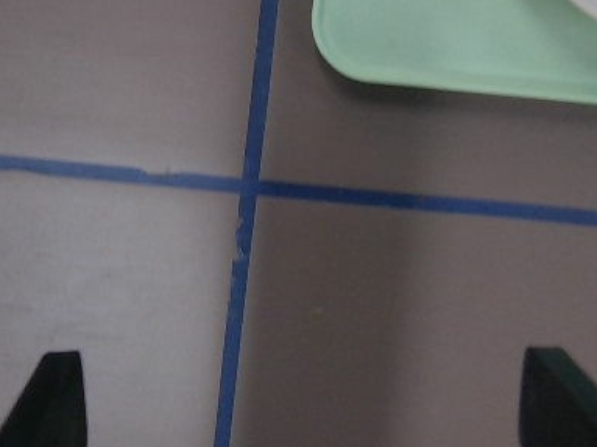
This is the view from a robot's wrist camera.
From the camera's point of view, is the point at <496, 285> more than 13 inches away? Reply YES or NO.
YES.
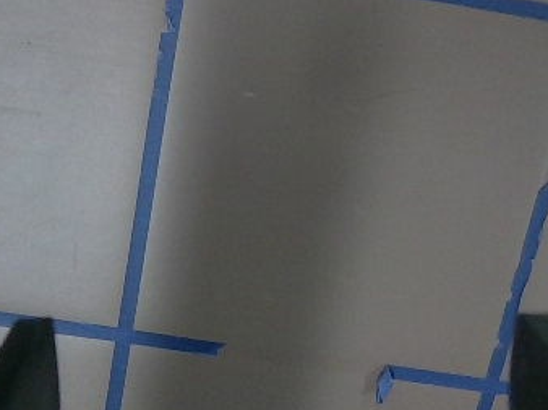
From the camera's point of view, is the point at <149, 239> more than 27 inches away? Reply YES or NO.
NO.
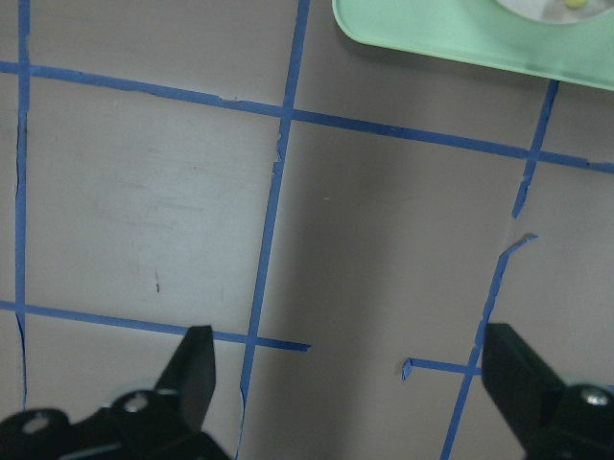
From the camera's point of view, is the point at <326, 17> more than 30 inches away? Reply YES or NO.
NO.
